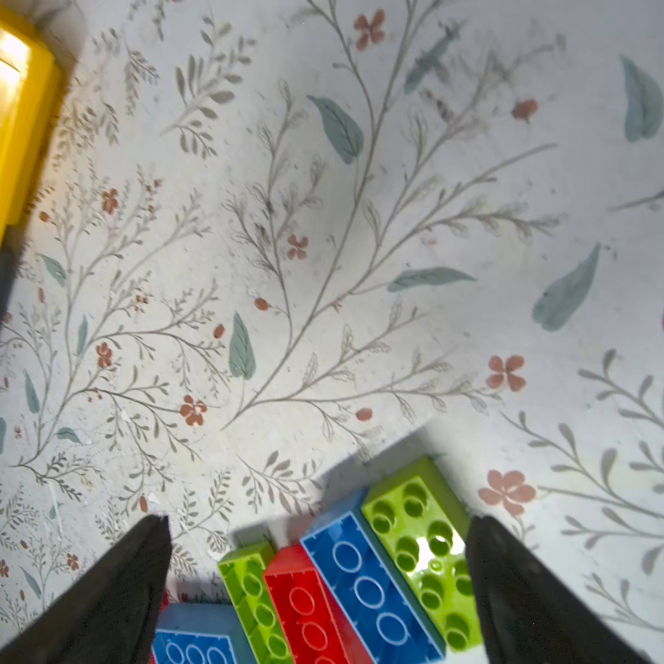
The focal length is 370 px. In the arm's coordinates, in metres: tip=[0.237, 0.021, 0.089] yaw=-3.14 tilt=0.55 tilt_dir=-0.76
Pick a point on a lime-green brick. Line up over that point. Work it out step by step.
Lime-green brick: pixel (418, 517)
Where the gripper would land: (398, 429)
Gap right in the image: about 0.014 m
Gap up in the image: about -0.024 m
Image right, in the arm's axes = (cos(yaw), sin(yaw)) = (cos(-3.14), sin(-3.14)) = (-1.000, -0.002)
Image up, in the arm's axes = (-sin(yaw), cos(yaw)) = (0.002, -1.000)
Move = gap right * image right + gap up * image up = 0.014 * (-1.000, -0.002) + (-0.024) * (0.002, -1.000) = (-0.014, 0.024) m
New position = tip + move = (0.237, 0.021) + (-0.014, 0.024) = (0.223, 0.045) m
Distance to move = sqrt((-0.014)^2 + 0.024^2) = 0.028 m
Lined up already (within 0.02 m)? 0.028 >= 0.02, so no
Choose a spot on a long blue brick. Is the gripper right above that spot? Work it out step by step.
Long blue brick: pixel (355, 565)
Where the gripper would land: (398, 429)
Gap right in the image: about -0.012 m
Gap up in the image: about -0.052 m
Image right, in the arm's axes = (cos(yaw), sin(yaw)) = (cos(-3.14), sin(-3.14)) = (-1.000, -0.002)
Image up, in the arm's axes = (-sin(yaw), cos(yaw)) = (0.002, -1.000)
Move = gap right * image right + gap up * image up = -0.012 * (-1.000, -0.002) + (-0.052) * (0.002, -1.000) = (0.012, 0.052) m
New position = tip + move = (0.237, 0.021) + (0.012, 0.052) = (0.249, 0.073) m
Distance to move = sqrt(0.012^2 + 0.052^2) = 0.053 m
Lined up (within 0.02 m)? 0.053 >= 0.02, so no
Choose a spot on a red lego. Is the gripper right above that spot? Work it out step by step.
Red lego: pixel (318, 630)
Where the gripper would land: (398, 429)
Gap right in the image: about -0.031 m
Gap up in the image: about -0.090 m
Image right, in the arm's axes = (cos(yaw), sin(yaw)) = (cos(-3.14), sin(-3.14)) = (-1.000, -0.002)
Image up, in the arm's axes = (-sin(yaw), cos(yaw)) = (0.002, -1.000)
Move = gap right * image right + gap up * image up = -0.031 * (-1.000, -0.002) + (-0.090) * (0.002, -1.000) = (0.031, 0.090) m
New position = tip + move = (0.237, 0.021) + (0.031, 0.090) = (0.268, 0.111) m
Distance to move = sqrt(0.031^2 + 0.090^2) = 0.095 m
Lined up (within 0.02 m)? 0.095 >= 0.02, so no
